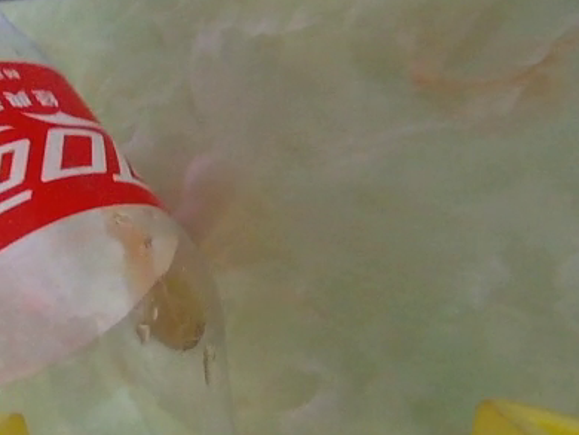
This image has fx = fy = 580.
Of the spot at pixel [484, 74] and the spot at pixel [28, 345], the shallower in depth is the spot at pixel [28, 345].
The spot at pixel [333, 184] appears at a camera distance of 0.138 meters.
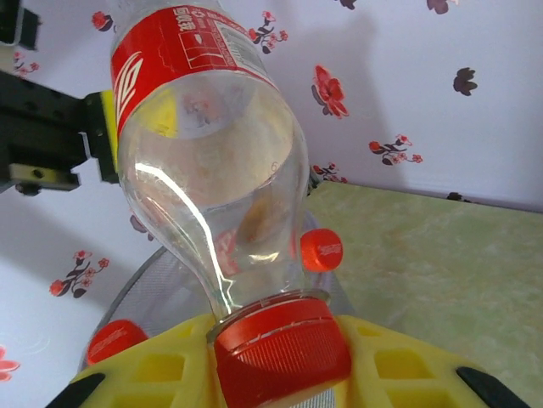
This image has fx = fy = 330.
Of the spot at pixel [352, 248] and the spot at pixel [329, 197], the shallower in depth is the spot at pixel [352, 248].
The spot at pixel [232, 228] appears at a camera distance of 0.082 meters.
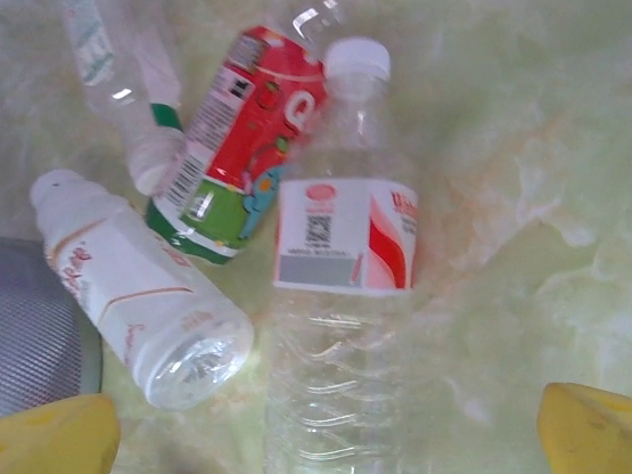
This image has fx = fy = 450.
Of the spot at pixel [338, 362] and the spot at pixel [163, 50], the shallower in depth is the spot at pixel [338, 362].
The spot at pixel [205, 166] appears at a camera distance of 0.228 meters.
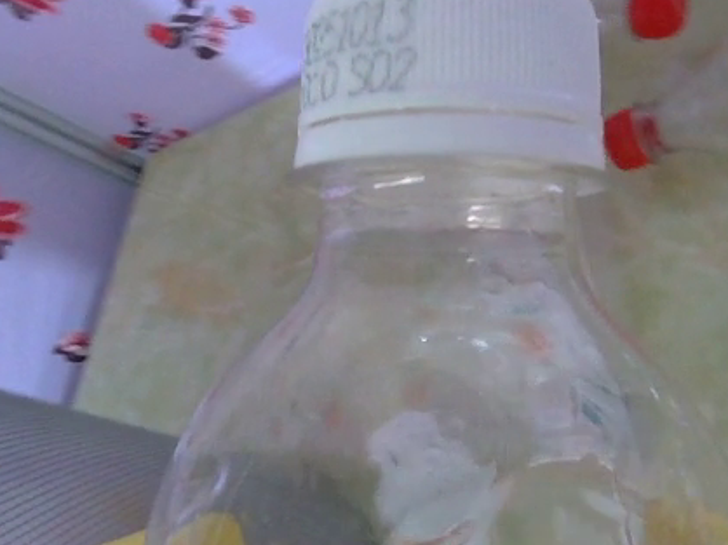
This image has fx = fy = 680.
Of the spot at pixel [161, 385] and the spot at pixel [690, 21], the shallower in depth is the spot at pixel [690, 21].
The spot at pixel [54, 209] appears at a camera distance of 0.831 meters.
